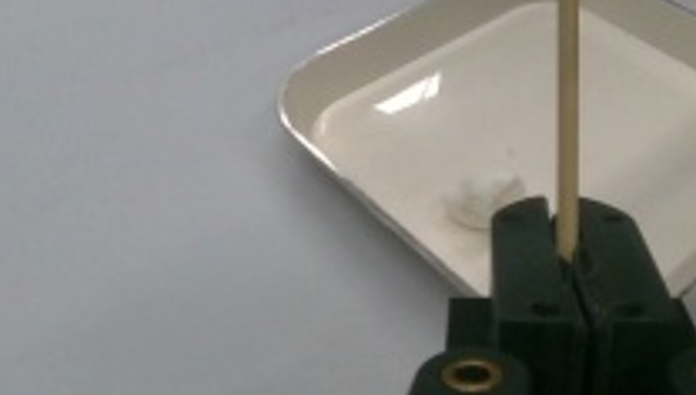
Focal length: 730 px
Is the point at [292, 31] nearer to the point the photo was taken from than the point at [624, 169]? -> no
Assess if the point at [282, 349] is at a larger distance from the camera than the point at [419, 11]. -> no
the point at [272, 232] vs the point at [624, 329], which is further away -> the point at [272, 232]
